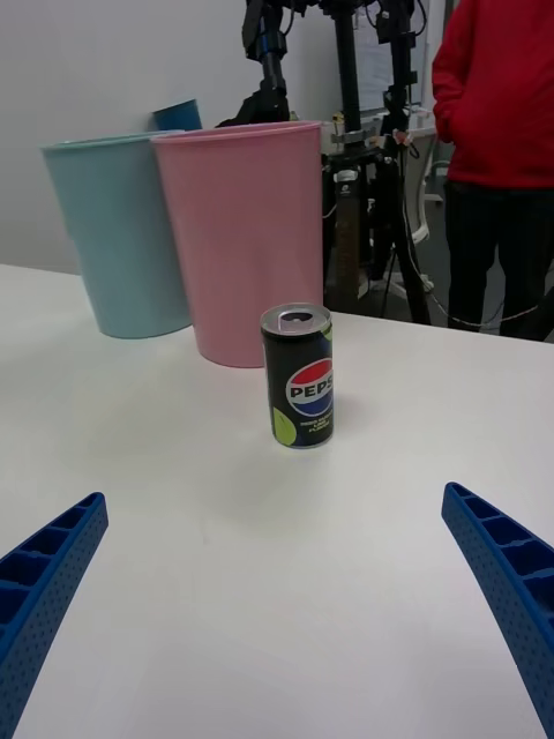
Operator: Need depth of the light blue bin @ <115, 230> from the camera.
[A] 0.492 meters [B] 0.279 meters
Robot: [A]
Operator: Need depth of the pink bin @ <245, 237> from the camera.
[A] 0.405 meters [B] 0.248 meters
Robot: [A]
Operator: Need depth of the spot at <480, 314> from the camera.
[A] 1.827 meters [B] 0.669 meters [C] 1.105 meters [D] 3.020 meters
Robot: [A]
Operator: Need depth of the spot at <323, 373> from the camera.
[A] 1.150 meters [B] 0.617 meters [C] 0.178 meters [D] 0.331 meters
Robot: [D]
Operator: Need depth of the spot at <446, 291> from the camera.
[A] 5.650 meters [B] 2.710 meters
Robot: [B]
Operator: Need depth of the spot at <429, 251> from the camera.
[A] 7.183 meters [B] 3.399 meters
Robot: [B]
